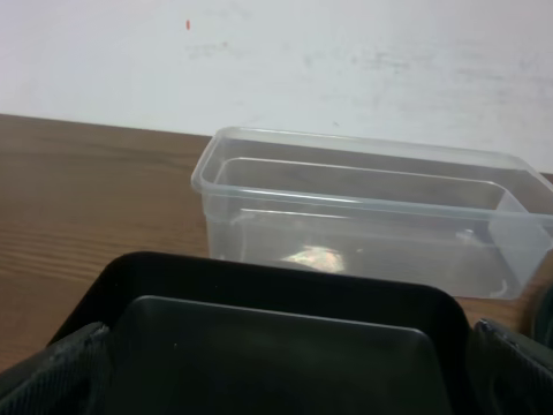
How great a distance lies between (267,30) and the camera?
20.86 inches

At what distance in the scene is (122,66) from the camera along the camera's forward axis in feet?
1.903

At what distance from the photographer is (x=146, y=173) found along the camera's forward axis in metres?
0.505

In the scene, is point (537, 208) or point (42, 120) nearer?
point (537, 208)

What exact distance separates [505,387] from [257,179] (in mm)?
349

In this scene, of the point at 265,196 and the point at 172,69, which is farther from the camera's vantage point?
the point at 172,69

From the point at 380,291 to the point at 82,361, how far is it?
246mm

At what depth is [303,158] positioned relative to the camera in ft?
1.303

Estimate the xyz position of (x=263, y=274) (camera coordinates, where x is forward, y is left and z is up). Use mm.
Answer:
(297, 10, -53)

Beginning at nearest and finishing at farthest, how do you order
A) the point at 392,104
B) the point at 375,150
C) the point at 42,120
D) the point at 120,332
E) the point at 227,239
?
the point at 120,332 < the point at 227,239 < the point at 375,150 < the point at 392,104 < the point at 42,120

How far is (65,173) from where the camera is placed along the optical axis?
1.617 feet

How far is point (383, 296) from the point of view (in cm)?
29.4

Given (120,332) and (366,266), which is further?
(366,266)

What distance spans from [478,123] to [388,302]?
40.2 centimetres

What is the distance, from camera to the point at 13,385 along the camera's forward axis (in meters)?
0.064

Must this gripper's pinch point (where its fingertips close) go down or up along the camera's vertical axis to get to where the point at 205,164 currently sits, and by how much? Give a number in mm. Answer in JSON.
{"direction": "up", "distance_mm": 70}

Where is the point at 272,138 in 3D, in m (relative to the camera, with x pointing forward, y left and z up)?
(0.392, 0.004, 0.071)

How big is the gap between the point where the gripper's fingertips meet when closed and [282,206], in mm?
200

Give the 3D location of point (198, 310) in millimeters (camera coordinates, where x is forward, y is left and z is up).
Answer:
(306, 63, -84)

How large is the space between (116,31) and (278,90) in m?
0.250

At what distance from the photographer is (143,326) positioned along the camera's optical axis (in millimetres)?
289

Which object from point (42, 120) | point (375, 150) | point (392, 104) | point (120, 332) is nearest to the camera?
point (120, 332)

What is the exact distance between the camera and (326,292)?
0.298 m

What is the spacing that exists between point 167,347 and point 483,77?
540mm

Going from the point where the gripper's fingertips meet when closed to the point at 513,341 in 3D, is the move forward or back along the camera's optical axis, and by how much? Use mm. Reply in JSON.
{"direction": "back", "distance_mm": 19}

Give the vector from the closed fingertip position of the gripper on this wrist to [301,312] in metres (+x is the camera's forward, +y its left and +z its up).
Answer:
(0.212, -0.018, -0.053)

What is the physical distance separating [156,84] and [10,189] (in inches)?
9.94
